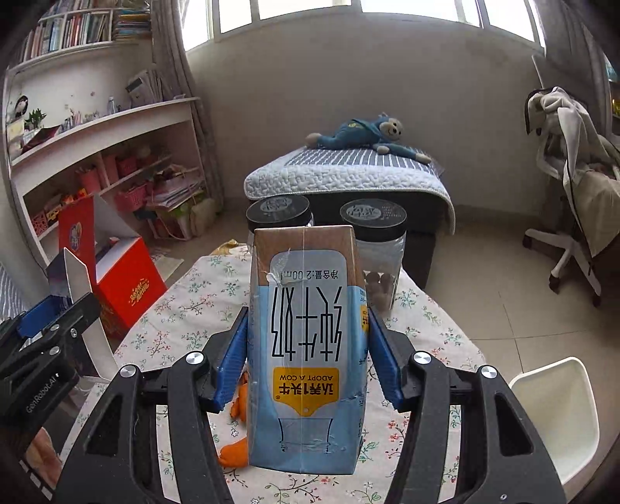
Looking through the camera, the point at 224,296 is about 16.6 inches away.
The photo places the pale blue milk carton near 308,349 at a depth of 3.6 inches.
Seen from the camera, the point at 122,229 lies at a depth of 24.3 inches.
